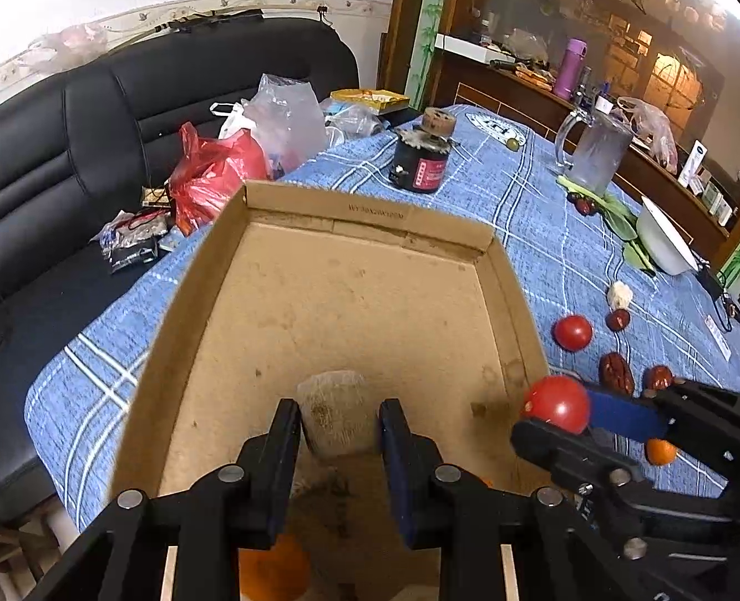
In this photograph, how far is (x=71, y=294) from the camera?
567 mm

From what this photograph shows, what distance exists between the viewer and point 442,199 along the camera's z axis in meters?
0.35

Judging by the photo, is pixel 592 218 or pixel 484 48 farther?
pixel 484 48

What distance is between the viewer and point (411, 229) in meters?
0.26

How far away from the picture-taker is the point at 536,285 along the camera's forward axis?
0.956 ft

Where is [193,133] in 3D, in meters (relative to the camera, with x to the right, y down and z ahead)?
(-0.354, -0.354, 0.578)

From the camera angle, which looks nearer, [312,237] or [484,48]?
[312,237]

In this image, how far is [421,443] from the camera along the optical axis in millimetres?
91

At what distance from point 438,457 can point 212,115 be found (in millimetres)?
1050

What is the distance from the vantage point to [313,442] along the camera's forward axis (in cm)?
10.0

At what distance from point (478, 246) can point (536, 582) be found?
0.826ft

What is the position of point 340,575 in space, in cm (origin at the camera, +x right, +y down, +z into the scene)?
(-1.0, 12.1, 11.5)

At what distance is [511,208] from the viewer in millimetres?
372

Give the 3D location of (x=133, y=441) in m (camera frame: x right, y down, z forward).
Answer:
(-0.097, 0.058, 0.108)

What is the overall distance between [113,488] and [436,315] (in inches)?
8.43

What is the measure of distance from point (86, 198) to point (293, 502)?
923 mm

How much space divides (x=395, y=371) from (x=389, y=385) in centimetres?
1.0

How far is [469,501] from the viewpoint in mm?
66

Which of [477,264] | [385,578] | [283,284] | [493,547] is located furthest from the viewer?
[477,264]

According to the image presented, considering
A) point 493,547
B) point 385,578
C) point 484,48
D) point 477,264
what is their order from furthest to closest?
point 484,48 → point 477,264 → point 385,578 → point 493,547

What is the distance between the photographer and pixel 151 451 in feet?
0.40

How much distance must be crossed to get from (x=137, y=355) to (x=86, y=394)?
4.1cm

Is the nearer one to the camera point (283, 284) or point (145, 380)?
point (145, 380)
